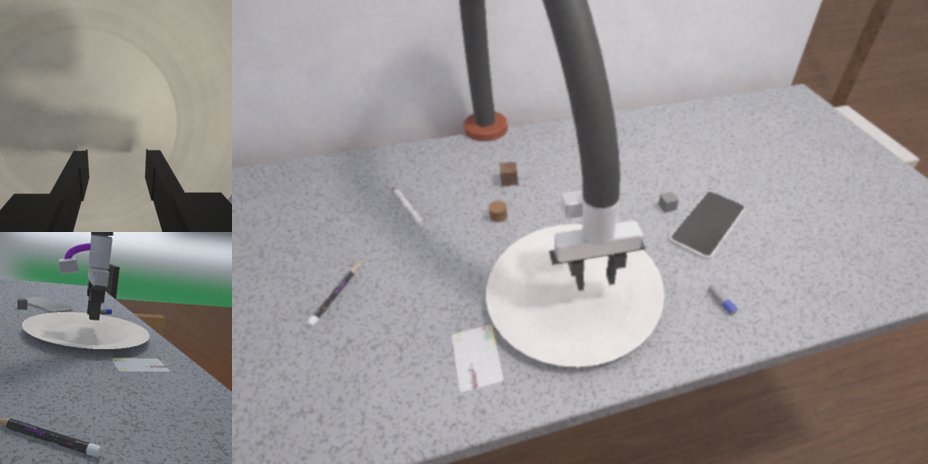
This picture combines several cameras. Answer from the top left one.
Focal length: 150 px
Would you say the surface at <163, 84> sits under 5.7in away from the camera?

Yep

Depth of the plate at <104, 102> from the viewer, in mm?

116mm

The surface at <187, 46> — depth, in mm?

100mm

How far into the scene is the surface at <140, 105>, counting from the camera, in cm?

11.6cm

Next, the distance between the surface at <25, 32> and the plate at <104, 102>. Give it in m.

0.070m

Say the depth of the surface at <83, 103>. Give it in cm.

11.6cm

